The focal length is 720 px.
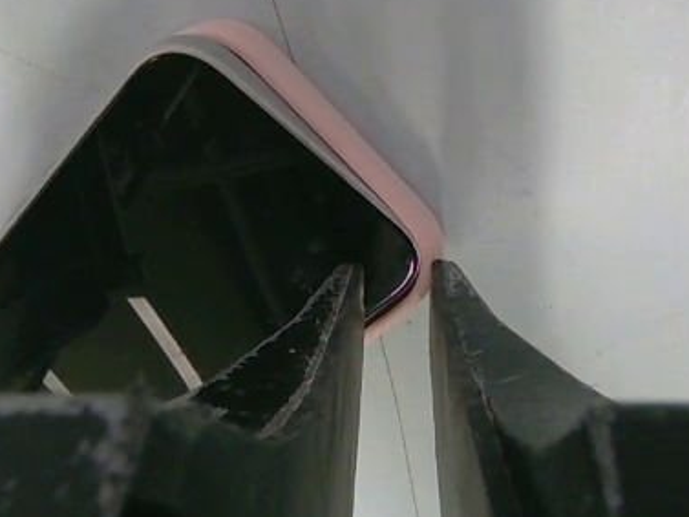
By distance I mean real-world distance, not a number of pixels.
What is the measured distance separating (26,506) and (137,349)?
0.15 metres

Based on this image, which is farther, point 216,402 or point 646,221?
point 646,221

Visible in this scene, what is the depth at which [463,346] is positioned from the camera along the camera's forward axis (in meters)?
0.10

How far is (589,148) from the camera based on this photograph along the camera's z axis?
136mm

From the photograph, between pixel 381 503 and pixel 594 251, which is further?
pixel 381 503

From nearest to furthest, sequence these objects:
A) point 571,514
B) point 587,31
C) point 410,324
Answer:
point 571,514
point 587,31
point 410,324

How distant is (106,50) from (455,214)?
84 mm

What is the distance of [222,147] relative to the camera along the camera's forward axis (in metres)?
0.14

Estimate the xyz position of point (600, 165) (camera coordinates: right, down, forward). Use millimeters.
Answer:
(51, -18, 138)

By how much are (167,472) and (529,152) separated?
11.7 centimetres

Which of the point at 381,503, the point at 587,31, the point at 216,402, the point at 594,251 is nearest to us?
the point at 216,402

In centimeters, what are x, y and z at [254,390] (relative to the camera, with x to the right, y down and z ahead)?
(-1.0, 1.5, 8.4)

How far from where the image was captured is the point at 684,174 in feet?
0.44

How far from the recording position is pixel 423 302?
0.539 feet

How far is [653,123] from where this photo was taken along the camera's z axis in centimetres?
13.1

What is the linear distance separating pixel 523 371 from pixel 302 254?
0.07 meters

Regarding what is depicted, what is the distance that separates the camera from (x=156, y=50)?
0.451ft

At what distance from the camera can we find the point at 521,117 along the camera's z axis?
137mm

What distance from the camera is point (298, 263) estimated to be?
0.15 meters

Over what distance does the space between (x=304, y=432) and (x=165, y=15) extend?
0.11 meters

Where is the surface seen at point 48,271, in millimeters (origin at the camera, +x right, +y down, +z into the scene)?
(-68, 3, 170)

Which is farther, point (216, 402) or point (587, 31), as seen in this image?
point (587, 31)

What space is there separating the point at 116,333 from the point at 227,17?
0.08m
